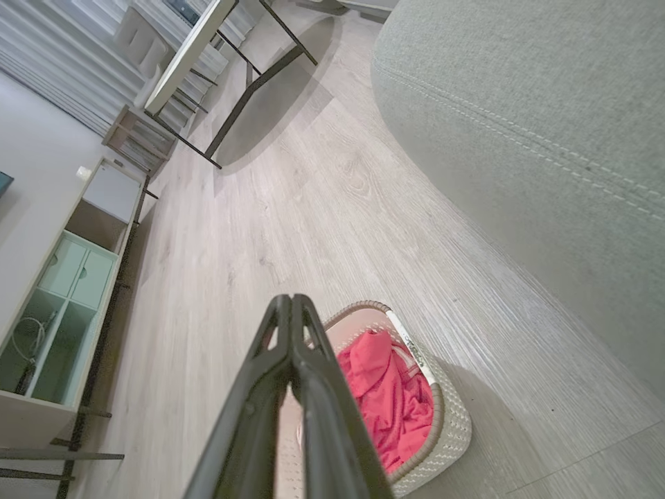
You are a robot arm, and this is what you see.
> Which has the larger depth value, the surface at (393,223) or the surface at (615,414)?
the surface at (393,223)
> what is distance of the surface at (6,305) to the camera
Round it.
185 centimetres
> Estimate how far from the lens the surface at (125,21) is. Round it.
305 centimetres
